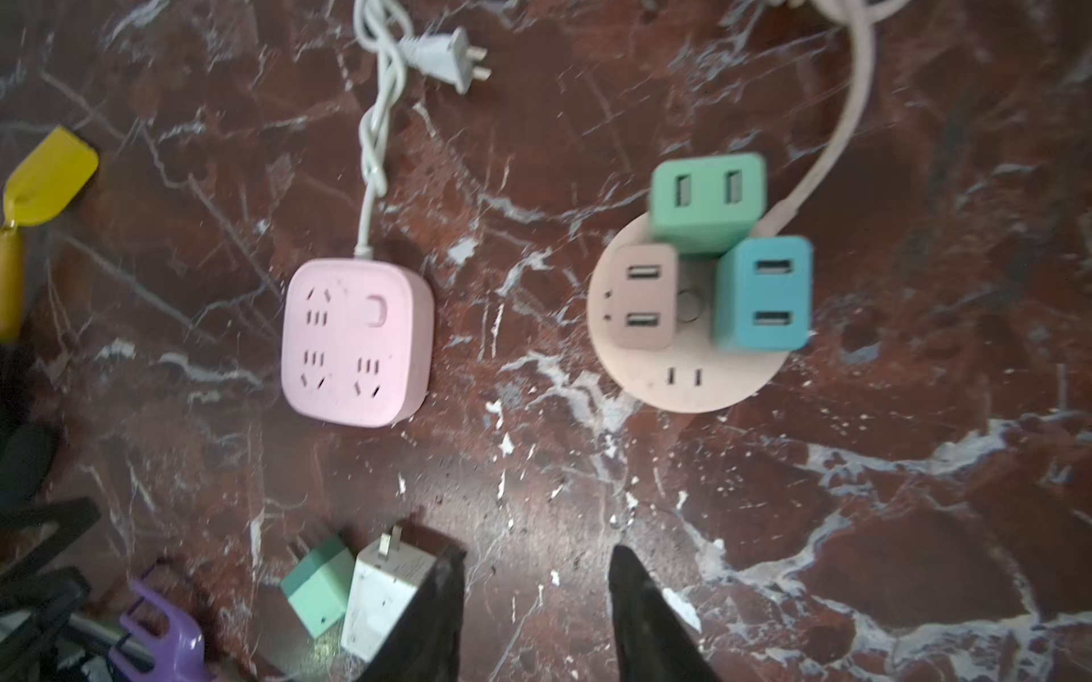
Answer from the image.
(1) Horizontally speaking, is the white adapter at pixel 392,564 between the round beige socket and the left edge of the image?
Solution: yes
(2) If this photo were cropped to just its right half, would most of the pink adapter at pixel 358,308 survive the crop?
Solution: no
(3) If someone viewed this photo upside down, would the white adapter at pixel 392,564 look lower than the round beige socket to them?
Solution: no
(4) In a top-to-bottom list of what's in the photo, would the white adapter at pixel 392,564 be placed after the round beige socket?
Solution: yes
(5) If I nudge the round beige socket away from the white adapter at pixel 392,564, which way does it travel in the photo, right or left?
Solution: right
